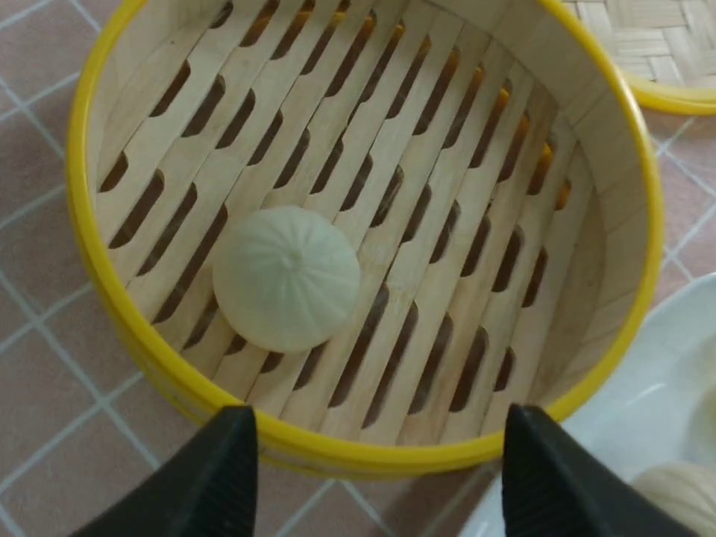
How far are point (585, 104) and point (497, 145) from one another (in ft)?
0.141

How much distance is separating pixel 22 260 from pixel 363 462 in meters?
0.156

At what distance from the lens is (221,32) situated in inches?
11.26

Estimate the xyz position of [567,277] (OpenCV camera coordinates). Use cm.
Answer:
(8.7, 0.4, 28.2)

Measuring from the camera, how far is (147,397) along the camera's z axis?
0.833 feet

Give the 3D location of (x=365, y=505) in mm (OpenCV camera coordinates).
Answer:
(3, 91, 258)

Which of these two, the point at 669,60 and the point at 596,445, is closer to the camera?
the point at 596,445

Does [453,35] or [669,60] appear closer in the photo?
[453,35]

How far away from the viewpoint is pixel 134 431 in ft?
0.816

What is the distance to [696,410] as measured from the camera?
0.297 metres

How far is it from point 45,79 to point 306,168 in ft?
0.397

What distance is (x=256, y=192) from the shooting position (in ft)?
0.873

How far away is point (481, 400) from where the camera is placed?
25.4cm

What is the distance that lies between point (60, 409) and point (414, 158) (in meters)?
0.169

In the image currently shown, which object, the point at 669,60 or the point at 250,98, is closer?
the point at 250,98

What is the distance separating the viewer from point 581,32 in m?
0.287

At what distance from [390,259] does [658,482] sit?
0.440 feet

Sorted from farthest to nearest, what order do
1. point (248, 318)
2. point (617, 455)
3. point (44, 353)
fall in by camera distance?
point (617, 455), point (44, 353), point (248, 318)

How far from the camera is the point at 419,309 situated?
0.863 feet

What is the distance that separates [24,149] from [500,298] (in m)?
0.203

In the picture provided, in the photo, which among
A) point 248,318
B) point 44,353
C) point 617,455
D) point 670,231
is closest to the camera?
point 248,318

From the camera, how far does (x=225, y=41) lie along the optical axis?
11.22 inches

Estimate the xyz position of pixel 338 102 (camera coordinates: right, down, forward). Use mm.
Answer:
(-8, -71, 288)
